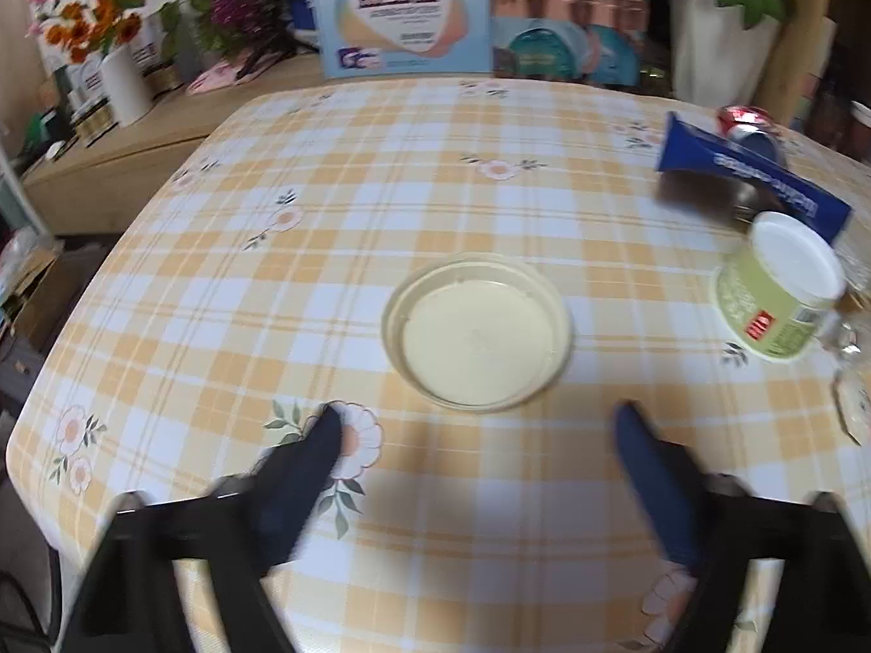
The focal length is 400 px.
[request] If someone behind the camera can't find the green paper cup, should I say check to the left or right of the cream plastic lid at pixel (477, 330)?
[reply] Right
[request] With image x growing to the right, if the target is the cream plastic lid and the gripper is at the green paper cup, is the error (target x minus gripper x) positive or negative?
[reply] Negative
